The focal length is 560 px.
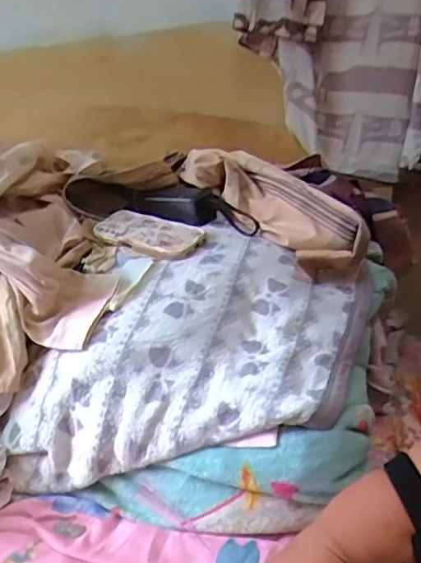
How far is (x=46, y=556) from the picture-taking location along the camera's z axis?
0.574m

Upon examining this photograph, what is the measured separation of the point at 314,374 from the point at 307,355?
0.033 m

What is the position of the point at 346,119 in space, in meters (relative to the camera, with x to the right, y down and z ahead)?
(0.289, -0.342, 1.225)

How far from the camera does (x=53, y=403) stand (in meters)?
0.669

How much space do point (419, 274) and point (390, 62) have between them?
564mm

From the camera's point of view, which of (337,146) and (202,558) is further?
(337,146)

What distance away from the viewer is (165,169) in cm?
98.8

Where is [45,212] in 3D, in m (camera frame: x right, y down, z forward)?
(-0.257, -0.106, 0.883)

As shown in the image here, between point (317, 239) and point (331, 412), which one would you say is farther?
point (317, 239)

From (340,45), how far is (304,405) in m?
1.053

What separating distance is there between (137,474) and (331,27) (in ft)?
3.798

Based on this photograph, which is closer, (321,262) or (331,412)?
(331,412)

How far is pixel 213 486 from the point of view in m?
0.602

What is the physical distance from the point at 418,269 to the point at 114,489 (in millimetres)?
670

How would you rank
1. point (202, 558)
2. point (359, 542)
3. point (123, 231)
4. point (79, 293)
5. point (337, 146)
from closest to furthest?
point (359, 542) < point (202, 558) < point (79, 293) < point (123, 231) < point (337, 146)

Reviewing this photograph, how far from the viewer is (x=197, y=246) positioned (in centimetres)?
82.7

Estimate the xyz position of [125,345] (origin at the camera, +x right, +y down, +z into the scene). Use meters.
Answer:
(-0.102, 0.076, 0.671)

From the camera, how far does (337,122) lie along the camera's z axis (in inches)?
48.26

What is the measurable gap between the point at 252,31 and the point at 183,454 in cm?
95.8

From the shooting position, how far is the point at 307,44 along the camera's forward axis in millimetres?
1304

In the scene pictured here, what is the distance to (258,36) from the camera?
4.116 ft

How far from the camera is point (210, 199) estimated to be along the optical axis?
2.949 ft

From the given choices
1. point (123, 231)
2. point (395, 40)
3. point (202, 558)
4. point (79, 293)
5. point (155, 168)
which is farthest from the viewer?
point (395, 40)
